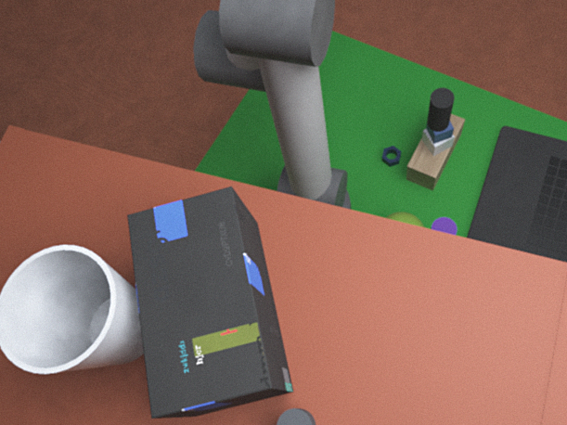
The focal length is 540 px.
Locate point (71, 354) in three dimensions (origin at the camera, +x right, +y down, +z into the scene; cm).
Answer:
(-14.1, 9.5, 36.6)

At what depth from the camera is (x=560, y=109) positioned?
161.5 cm

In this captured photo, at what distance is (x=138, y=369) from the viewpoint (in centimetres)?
38.9

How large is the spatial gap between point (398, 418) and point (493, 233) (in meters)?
0.642

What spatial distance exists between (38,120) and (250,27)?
1.643m

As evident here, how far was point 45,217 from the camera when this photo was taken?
1.464 ft

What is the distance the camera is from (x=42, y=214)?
0.448m

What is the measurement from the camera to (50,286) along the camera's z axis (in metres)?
0.359

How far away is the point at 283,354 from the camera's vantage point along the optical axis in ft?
1.190

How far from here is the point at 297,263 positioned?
1.294 ft

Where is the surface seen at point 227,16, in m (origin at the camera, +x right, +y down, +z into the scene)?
(-0.056, -0.199, 0.551)

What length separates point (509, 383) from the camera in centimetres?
34.1

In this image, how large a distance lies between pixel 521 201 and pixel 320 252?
2.151 ft
